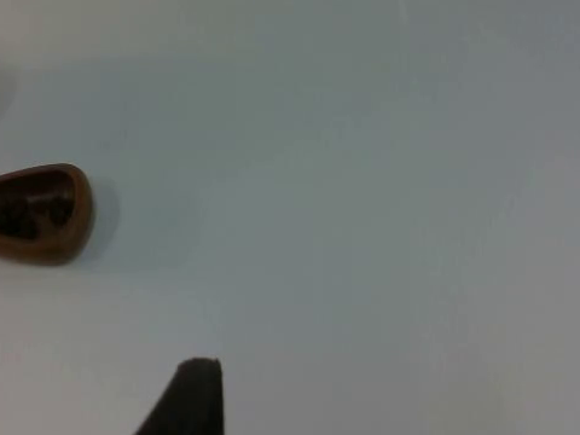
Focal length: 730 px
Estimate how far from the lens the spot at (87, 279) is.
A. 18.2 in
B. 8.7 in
A.
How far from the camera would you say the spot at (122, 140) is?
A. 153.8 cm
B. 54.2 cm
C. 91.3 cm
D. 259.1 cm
B.
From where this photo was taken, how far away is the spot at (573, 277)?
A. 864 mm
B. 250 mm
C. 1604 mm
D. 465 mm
D.
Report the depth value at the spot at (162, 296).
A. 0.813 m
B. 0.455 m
B.
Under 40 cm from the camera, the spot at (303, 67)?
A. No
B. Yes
A.
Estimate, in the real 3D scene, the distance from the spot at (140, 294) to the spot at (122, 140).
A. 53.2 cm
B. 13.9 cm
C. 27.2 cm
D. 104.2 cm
B.
